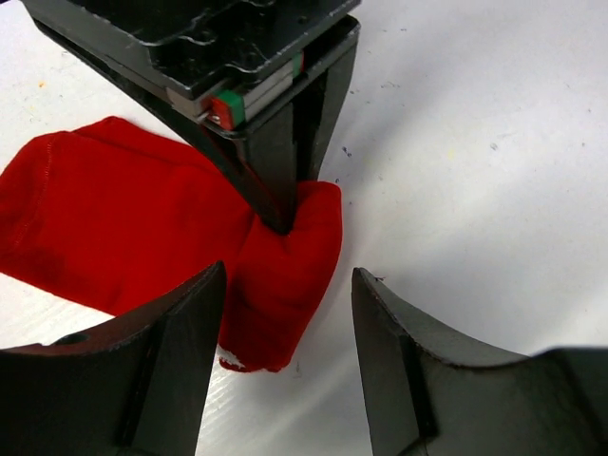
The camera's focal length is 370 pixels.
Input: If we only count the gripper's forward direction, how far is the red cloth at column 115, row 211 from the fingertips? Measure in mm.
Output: Still 42 millimetres.
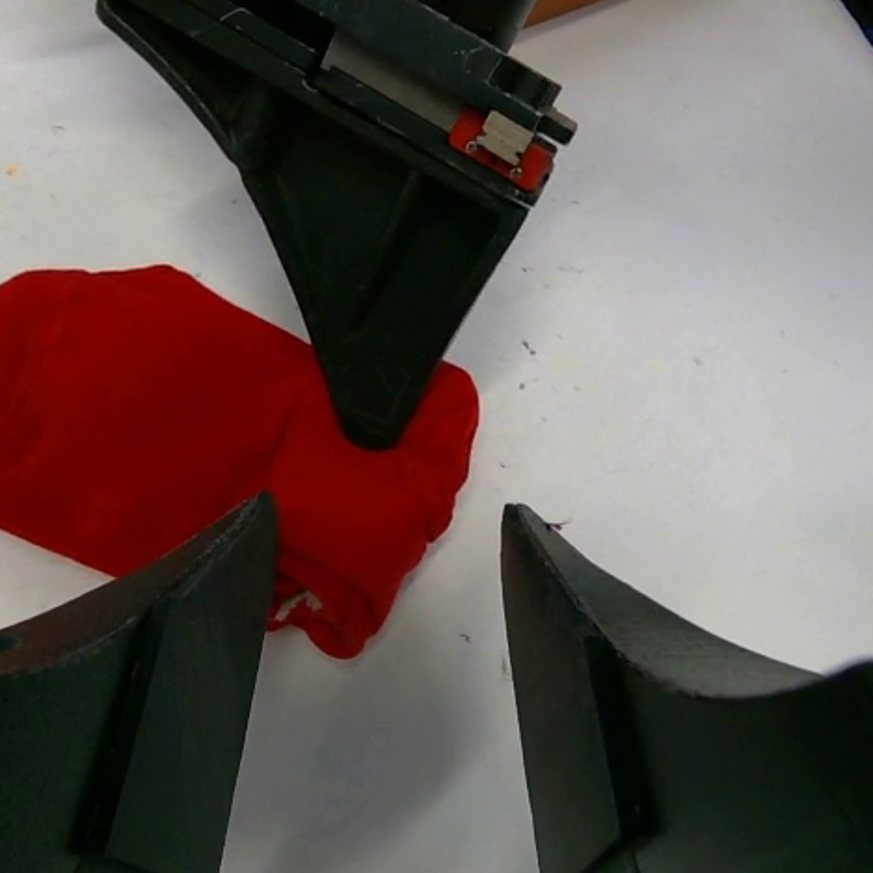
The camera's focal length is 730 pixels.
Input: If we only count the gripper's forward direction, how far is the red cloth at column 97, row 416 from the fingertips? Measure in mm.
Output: Still 37 millimetres.
